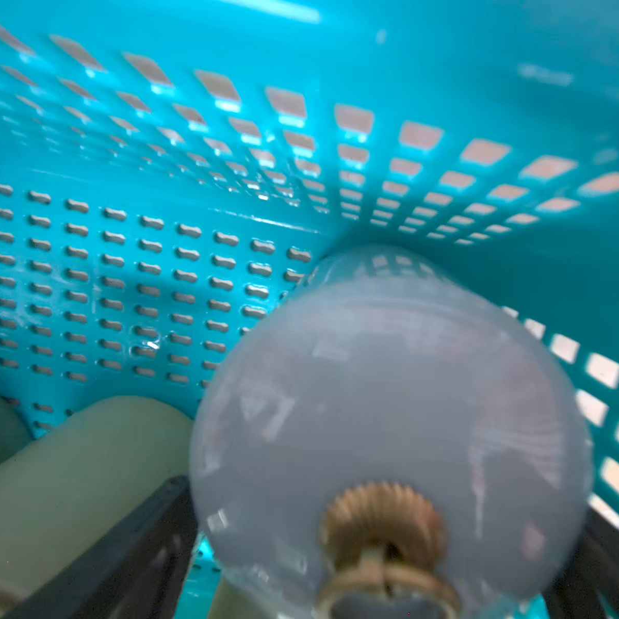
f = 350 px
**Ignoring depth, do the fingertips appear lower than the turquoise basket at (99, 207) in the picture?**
Yep.

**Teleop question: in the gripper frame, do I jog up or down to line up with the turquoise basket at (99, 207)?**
Up.

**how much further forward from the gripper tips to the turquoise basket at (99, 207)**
8.0 centimeters.

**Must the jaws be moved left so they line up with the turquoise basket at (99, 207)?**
Yep.

